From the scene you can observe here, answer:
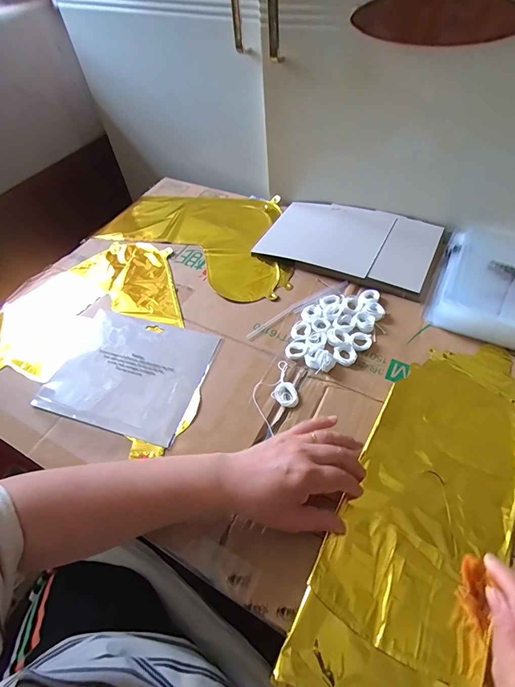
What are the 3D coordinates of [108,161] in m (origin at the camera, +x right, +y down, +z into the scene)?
(-0.454, -0.554, 1.106)

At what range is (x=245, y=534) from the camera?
364 mm

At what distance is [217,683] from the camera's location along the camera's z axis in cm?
37.8

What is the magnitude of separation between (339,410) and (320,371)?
54 mm

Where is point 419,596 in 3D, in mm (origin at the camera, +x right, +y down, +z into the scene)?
(142, 222, 319)

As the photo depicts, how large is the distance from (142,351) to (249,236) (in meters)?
0.287

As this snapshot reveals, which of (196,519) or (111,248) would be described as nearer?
(196,519)

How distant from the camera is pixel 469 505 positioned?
0.362m

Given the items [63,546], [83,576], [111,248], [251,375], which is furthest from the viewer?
[111,248]

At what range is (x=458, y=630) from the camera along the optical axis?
303mm

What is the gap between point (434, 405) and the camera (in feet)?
1.378

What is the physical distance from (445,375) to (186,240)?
0.470 meters

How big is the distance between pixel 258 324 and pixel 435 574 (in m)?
0.345

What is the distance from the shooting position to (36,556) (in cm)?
30.1

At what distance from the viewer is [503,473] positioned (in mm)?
372

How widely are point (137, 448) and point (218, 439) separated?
0.312 feet

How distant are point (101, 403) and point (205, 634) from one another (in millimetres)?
365

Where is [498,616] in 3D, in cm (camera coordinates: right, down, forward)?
(18.5, 20.9, 27.9)

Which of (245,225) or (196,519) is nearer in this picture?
(196,519)

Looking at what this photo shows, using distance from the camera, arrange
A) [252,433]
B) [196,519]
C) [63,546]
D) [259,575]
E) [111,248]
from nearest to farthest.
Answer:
1. [63,546]
2. [259,575]
3. [196,519]
4. [252,433]
5. [111,248]

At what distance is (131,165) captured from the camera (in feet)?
3.826

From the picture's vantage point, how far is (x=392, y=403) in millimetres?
423
